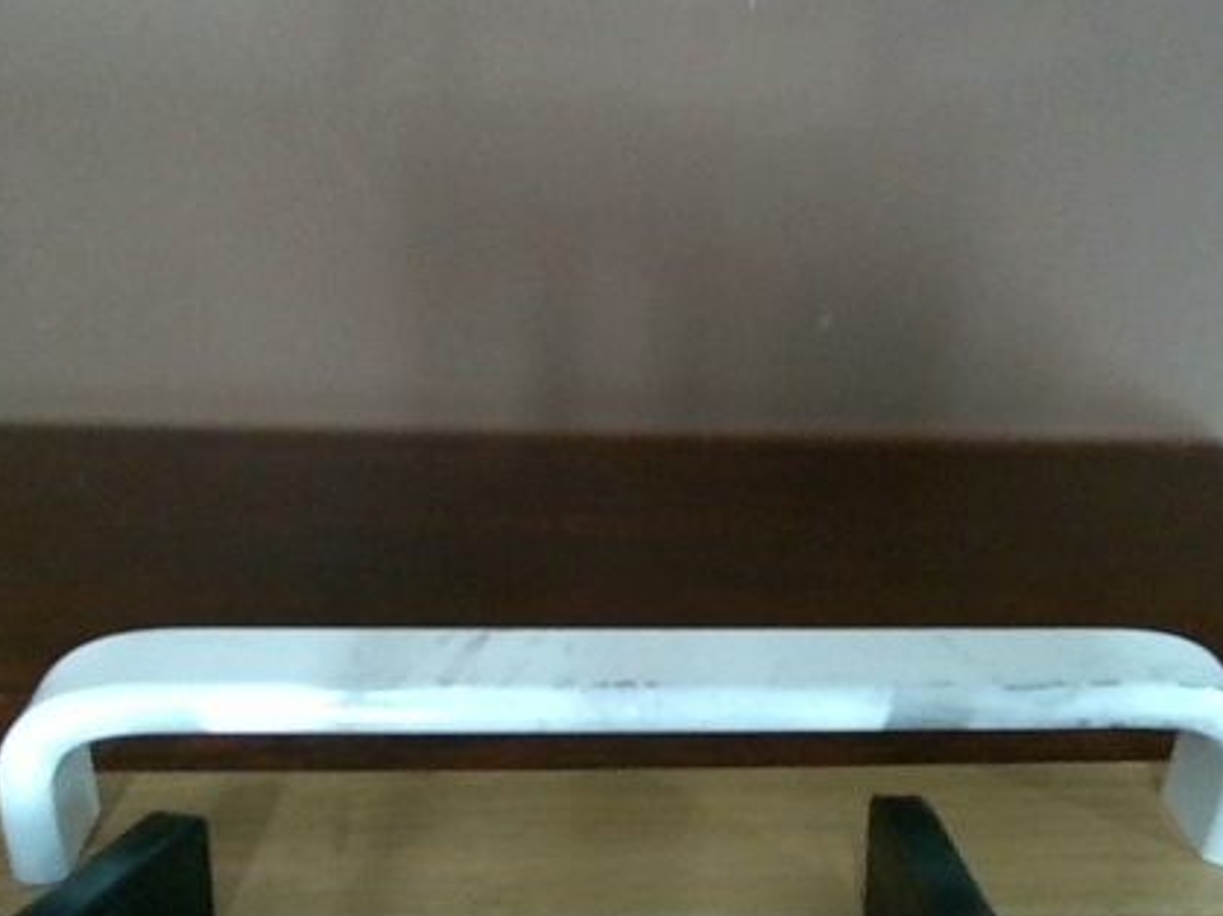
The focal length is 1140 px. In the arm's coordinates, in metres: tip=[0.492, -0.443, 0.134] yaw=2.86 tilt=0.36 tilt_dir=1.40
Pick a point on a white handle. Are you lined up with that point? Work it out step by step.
White handle: pixel (174, 677)
Spot straight below the gripper: (531, 854)
Offset right in the picture ≈ -0.043 m
Offset up in the picture ≈ 0.040 m
Picture right, in the arm's axes = (cos(yaw), sin(yaw)) = (cos(2.86), sin(2.86)) = (-0.961, 0.278)
Picture up, in the arm's axes = (-sin(yaw), cos(yaw)) = (-0.278, -0.961)
Move = offset right × picture right + offset up × picture up = -0.043 × (-0.961, 0.278) + 0.040 × (-0.278, -0.961) = (0.030, -0.050) m
New position = tip + move = (0.492, -0.443) + (0.030, -0.050) = (0.522, -0.493) m
Length of the move = √(0.030² + (-0.050)²) = 0.058 m
Lined up (within 0.02 m)? 0.058 ≥ 0.02, so no
